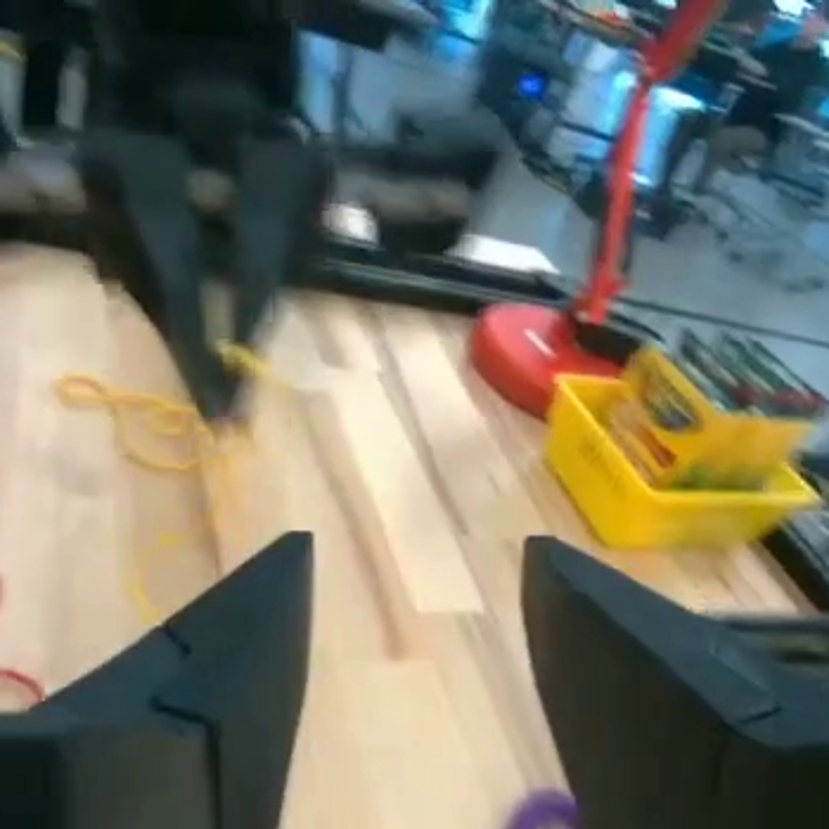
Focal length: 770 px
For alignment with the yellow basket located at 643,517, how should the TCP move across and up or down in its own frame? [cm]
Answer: right 15.3 centimeters and down 14.9 centimeters
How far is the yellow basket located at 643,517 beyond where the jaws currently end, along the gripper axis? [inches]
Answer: 12.0 inches
